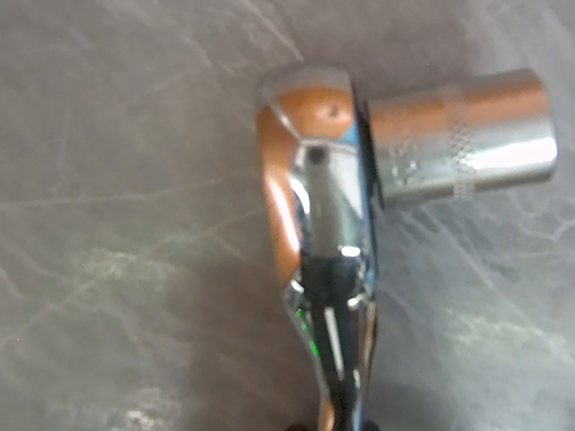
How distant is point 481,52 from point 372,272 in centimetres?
4.4

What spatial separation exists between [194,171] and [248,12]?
0.028 meters

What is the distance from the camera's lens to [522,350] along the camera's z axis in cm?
9.8

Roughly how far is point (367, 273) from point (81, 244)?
5.5 centimetres

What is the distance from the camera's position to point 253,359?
101 mm

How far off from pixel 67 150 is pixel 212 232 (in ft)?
0.095

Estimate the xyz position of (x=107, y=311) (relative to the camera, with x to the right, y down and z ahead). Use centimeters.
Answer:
(-3.3, 1.6, 10.0)

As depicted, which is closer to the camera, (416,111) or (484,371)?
(416,111)

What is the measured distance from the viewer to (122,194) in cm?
9.6

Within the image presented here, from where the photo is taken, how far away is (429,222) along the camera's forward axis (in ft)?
0.307

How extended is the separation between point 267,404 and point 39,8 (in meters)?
0.079

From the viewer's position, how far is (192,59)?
90 mm

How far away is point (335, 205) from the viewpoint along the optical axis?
0.069 metres

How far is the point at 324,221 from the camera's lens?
0.069 metres

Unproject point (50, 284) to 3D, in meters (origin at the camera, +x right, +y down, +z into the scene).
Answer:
(-0.043, 0.011, 0.100)

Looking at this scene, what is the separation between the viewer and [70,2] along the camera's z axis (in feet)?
0.294

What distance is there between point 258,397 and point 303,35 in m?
0.064

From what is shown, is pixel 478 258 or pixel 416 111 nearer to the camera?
pixel 416 111

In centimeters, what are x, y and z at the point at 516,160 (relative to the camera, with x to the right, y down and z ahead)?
(3.4, -0.8, 7.2)

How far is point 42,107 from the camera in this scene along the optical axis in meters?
0.094
